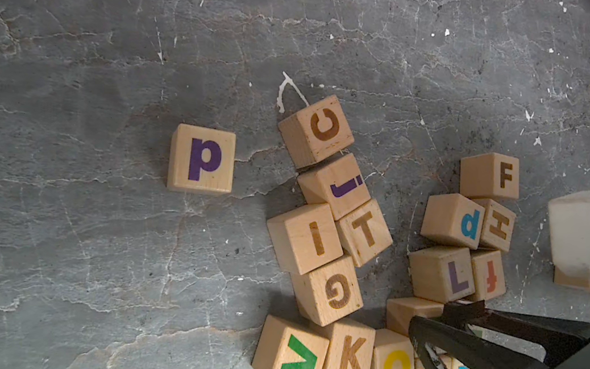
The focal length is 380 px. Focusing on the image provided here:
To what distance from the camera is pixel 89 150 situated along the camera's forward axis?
19.7 centimetres

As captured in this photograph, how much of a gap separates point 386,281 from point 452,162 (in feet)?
0.35

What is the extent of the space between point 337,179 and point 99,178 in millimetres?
129

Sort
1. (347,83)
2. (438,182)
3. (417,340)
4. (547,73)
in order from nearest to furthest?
(417,340)
(347,83)
(438,182)
(547,73)

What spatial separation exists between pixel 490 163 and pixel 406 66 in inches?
3.62

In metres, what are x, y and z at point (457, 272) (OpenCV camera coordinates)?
(0.110, 0.056, 0.258)

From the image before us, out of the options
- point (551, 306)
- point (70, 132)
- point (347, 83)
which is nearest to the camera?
point (70, 132)

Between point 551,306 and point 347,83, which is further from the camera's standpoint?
point 551,306

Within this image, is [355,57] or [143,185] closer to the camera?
[143,185]

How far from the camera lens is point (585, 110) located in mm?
388

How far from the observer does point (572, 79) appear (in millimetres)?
383

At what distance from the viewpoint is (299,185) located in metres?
0.24

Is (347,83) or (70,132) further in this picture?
(347,83)

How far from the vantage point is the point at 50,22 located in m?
0.20

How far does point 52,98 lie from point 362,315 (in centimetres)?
21.8

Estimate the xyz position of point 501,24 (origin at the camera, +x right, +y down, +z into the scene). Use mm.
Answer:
(183, -133, 342)

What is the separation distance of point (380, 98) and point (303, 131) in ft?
0.29

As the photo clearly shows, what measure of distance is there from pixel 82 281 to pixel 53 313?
0.02 meters

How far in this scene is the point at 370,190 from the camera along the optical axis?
0.27 metres

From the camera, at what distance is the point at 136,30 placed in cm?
21.2

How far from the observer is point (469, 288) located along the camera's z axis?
0.26m

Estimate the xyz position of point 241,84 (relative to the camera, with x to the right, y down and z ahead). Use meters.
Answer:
(-0.033, -0.057, 0.234)

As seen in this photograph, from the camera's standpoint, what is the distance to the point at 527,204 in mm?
338
